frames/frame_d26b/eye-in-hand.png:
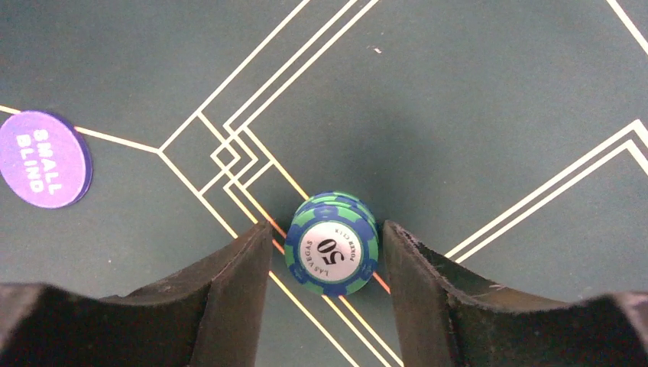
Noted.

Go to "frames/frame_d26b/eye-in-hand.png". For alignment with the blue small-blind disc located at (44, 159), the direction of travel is left.
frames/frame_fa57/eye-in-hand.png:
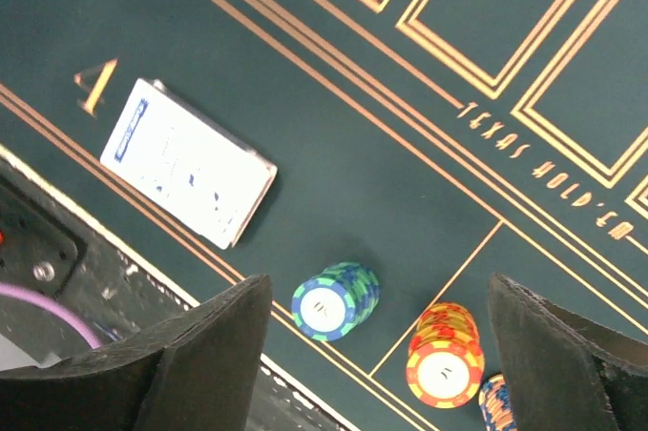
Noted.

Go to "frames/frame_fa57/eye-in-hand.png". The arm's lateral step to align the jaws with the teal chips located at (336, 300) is twenty-four millimetres to the left.
